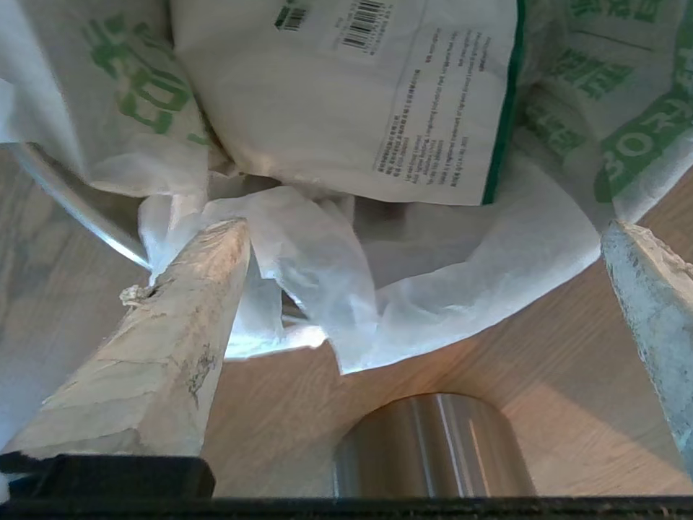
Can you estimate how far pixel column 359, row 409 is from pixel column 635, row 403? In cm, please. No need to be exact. I'd say 40 cm.
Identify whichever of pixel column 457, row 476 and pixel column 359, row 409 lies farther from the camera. Pixel column 359, row 409 is the farther one.
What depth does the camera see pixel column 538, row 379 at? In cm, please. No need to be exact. Pixel column 538, row 379 sits about 60 cm away.
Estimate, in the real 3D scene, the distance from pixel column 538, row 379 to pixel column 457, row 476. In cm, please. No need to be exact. They're about 19 cm apart.
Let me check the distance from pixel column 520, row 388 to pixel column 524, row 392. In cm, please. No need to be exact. The distance is about 1 cm.
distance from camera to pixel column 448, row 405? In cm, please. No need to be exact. 57 cm or so.
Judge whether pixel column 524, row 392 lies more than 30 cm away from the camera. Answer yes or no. yes
